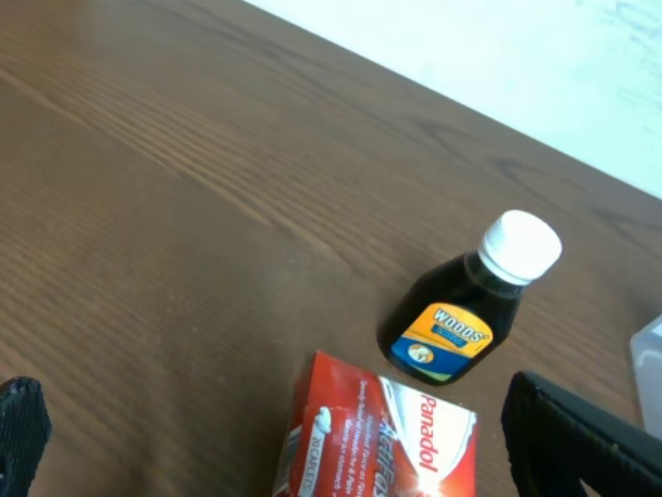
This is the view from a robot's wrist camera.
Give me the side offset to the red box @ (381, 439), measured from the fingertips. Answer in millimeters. Right by 53 mm
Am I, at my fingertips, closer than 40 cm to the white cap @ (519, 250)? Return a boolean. True
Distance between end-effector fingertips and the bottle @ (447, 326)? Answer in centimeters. 18.1 cm
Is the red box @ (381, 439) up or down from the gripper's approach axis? Down
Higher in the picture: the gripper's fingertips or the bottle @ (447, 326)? The bottle @ (447, 326)
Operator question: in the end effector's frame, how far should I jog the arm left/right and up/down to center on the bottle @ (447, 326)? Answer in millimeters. Right by 94 mm; down by 82 mm
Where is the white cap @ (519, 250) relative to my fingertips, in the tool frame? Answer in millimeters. Right by 114 mm; down by 30 mm; forward by 117 mm
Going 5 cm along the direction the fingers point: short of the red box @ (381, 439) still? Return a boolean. True
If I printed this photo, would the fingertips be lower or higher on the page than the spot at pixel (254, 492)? Higher
